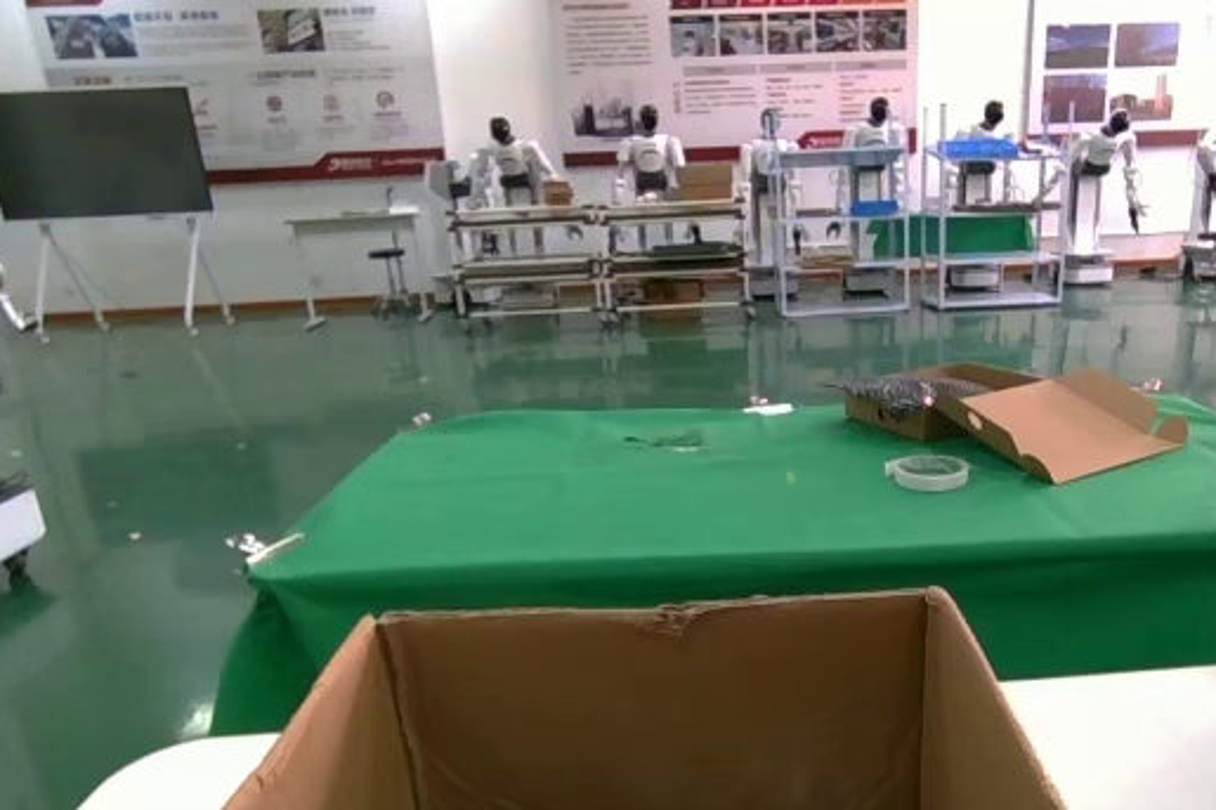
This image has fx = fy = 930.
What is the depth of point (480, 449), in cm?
123.0
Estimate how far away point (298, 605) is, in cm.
86.2
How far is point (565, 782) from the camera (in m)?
0.409
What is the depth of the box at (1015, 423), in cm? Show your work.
Physical size ≈ 43.7 cm
Edges: (850, 416), (1188, 431)
Size in the image = √((1188 − 850)² + (431 − 416)²) = 338 px
Depth = focal length × physical size ÷ size in the image = 930 × 43.7 ÷ 338 = 120.2 cm
